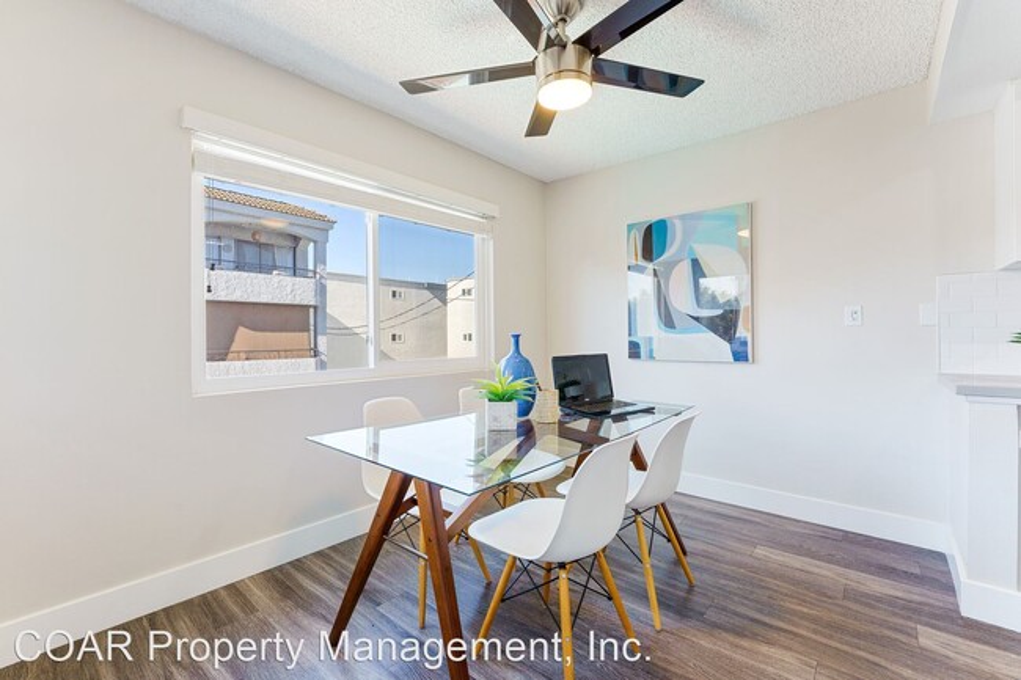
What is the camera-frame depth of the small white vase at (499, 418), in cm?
194.3
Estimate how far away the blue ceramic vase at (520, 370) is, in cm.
211.9
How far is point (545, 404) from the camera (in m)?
2.096
